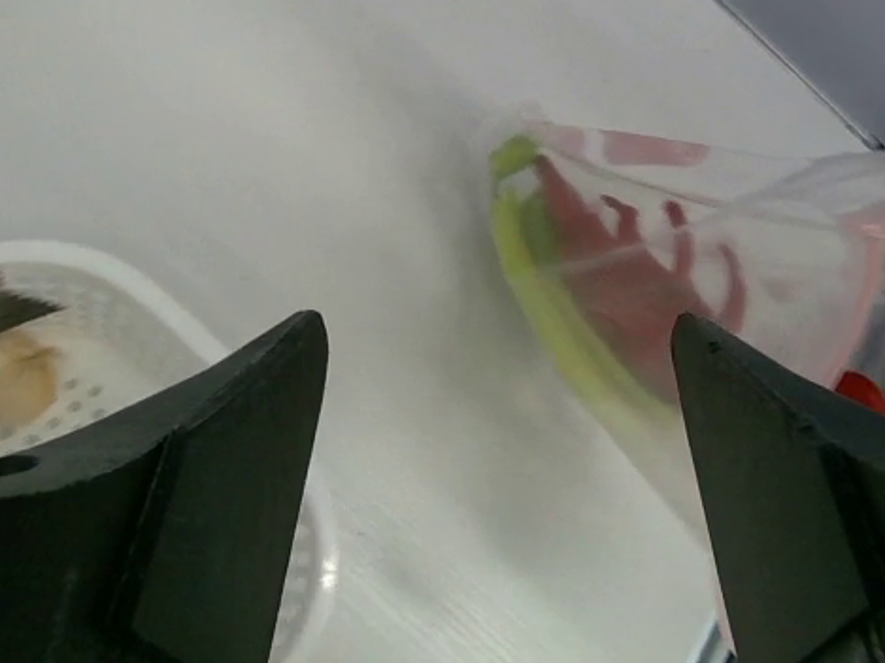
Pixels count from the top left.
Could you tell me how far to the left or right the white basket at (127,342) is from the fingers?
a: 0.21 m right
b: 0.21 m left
b: 0.21 m left

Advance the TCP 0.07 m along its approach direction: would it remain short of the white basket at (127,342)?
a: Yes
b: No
a: Yes

